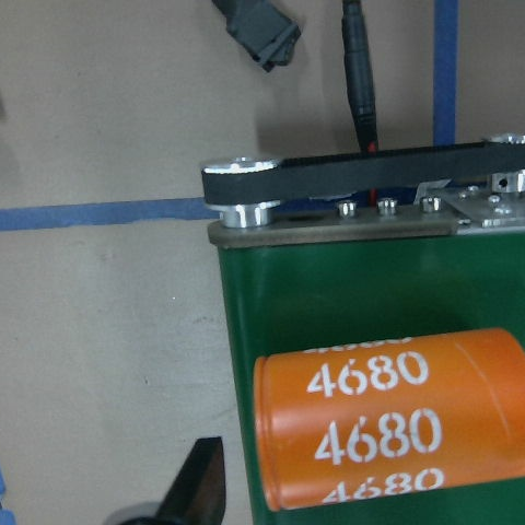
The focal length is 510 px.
Distance, please: fingertips to the plain orange cylinder at pixel (x=411, y=415).
(1) 0.026 m
(2) 0.012 m
Answer: (1) 0.026 m
